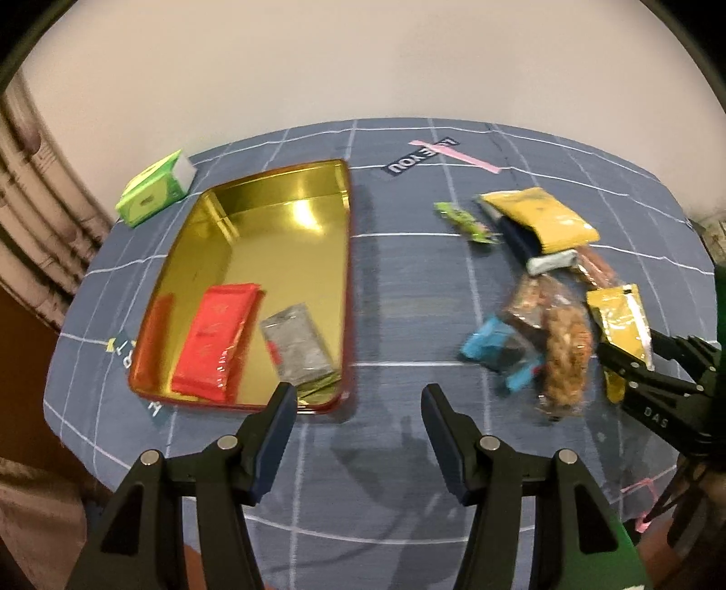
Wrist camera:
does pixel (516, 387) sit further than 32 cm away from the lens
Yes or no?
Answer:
no
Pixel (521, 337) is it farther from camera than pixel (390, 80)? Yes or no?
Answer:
no
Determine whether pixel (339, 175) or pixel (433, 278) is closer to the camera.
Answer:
pixel (433, 278)
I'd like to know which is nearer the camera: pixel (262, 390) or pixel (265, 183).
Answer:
pixel (262, 390)
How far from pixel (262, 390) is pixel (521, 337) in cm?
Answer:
approx. 19.0 cm
